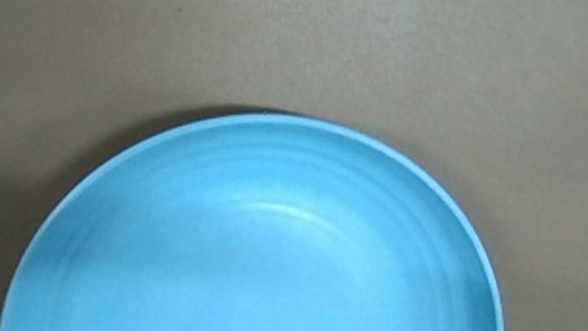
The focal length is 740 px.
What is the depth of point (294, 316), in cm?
30.6
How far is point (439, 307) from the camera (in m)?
0.306
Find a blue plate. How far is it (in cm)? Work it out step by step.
Pixel: (257, 245)
Opposite edges: (17, 272), (501, 324)
Size in the image = sqrt((501 - 17)**2 + (324 - 272)**2) = 487 px
Actual size ~ 18.7 cm
Depth = focal length * actual size / size in the image = 740 * 18.7 / 487 = 28.4 cm
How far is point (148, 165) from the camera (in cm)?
27.8
